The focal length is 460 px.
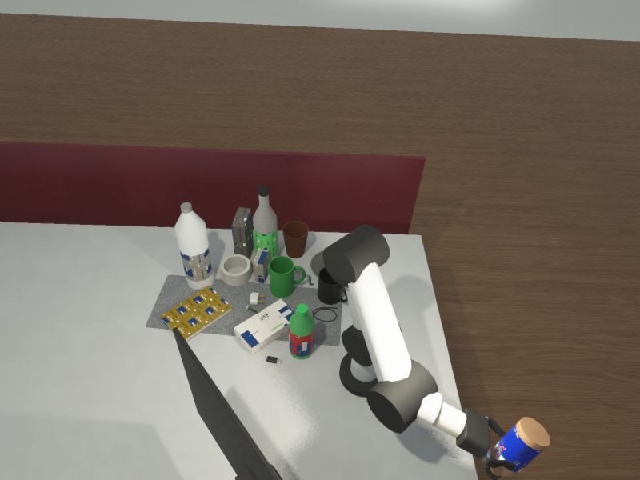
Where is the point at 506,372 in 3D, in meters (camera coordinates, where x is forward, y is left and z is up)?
(2.097, -0.850, -0.605)

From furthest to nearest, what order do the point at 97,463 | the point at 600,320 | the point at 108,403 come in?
the point at 600,320 → the point at 108,403 → the point at 97,463

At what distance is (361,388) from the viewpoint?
120.9 centimetres

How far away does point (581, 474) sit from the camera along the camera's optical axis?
5.861 feet

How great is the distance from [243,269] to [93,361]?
20.39 inches

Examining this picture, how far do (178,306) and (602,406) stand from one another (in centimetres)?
183.7

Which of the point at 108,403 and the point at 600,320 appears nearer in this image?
the point at 108,403

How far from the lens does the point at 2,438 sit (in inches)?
43.78

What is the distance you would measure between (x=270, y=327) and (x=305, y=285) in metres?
0.22

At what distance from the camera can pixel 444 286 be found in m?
2.46

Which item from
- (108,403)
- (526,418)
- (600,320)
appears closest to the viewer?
(526,418)

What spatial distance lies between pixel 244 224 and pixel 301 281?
0.26 meters

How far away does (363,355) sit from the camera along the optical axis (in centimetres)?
110.5

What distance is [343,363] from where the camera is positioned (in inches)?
49.62

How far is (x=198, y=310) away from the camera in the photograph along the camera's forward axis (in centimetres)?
139.2

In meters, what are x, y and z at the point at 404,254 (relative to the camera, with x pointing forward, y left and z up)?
(1.626, -0.299, -0.052)

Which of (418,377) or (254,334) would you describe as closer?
(418,377)

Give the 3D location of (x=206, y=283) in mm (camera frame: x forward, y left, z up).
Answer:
(1463, 361, -139)

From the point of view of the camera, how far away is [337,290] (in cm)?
140.7

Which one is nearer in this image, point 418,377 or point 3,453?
point 418,377

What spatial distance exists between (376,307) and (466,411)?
0.941 ft

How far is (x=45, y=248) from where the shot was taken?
1.57m

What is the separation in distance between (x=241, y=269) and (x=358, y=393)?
22.81 inches
